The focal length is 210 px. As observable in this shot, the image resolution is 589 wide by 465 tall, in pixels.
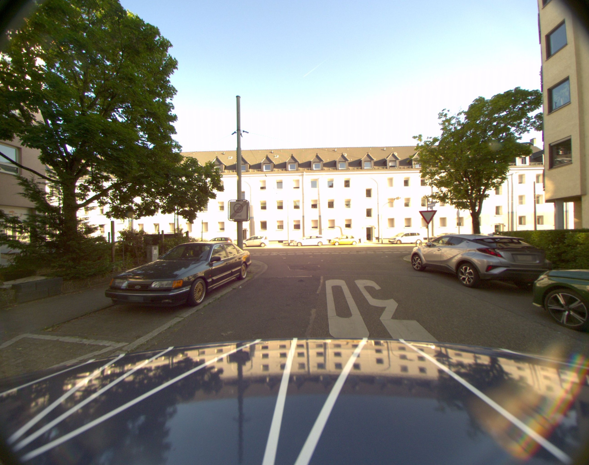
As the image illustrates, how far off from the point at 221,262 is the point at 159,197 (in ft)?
25.5

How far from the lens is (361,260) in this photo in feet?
41.7

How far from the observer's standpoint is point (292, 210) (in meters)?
31.2

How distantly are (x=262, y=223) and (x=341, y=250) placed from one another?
15.3m

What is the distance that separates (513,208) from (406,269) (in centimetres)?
3485

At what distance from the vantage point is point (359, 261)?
12.0 metres

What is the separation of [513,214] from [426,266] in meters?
36.0

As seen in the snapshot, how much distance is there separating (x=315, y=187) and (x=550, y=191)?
2803 cm

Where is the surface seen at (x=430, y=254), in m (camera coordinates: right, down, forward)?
(4.94, 0.73, 7.59)

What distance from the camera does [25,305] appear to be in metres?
4.62

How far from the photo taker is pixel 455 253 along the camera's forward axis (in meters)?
6.39

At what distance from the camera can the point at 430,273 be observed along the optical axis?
866 centimetres

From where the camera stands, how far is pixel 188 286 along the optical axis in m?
4.36

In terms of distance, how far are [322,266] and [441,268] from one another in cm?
514

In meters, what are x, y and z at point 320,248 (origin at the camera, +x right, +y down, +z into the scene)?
(2.76, 1.54, 22.57)

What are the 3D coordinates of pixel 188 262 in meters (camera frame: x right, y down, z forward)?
(-2.81, 0.73, 5.40)

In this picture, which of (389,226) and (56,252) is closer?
(56,252)

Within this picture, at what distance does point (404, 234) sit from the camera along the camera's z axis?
2773 cm

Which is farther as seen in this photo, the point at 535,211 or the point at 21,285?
the point at 535,211

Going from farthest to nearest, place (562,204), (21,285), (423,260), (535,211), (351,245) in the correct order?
(535,211)
(351,245)
(562,204)
(423,260)
(21,285)

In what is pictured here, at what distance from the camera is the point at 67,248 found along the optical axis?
18.2 feet

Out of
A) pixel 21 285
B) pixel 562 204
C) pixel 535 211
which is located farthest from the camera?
pixel 535 211

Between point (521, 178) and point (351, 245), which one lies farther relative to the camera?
point (521, 178)
